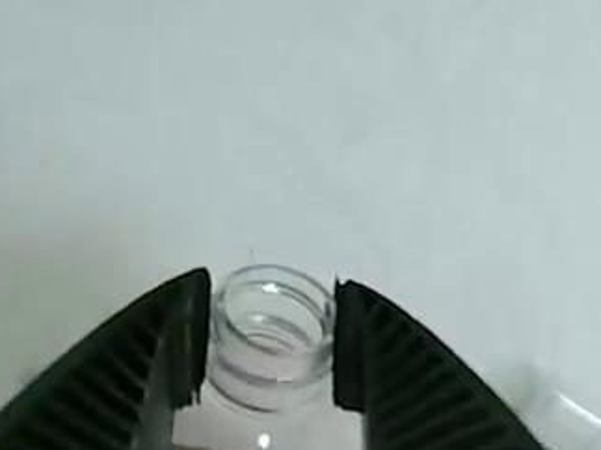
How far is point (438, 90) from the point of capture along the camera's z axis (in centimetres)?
27.2

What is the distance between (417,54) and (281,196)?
0.068 m

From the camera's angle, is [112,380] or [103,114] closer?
[112,380]

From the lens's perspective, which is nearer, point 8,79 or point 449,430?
point 449,430

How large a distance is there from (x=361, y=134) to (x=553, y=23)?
0.078m

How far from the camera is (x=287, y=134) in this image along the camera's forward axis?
0.872ft

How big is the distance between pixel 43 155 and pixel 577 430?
0.175 metres

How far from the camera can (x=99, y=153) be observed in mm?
264

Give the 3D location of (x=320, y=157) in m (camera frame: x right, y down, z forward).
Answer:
(0.006, -0.021, 0.262)

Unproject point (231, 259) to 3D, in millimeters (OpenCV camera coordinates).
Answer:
(-21, 10, 249)

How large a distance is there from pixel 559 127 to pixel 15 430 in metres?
0.210

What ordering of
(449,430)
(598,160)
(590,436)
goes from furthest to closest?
(598,160)
(590,436)
(449,430)

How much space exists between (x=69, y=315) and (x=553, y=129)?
159 mm

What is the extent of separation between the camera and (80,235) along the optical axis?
253 mm

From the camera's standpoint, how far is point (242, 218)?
254 millimetres

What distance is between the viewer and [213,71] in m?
0.275

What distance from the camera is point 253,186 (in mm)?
259

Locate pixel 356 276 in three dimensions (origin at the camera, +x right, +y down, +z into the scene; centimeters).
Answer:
(1.6, 1.5, 24.7)

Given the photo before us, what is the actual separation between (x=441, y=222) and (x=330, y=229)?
3.4 centimetres

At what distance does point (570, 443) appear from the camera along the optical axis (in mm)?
214

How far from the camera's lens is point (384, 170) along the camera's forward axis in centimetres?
26.0

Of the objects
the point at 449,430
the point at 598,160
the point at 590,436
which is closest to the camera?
the point at 449,430

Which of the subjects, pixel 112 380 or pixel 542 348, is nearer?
pixel 112 380
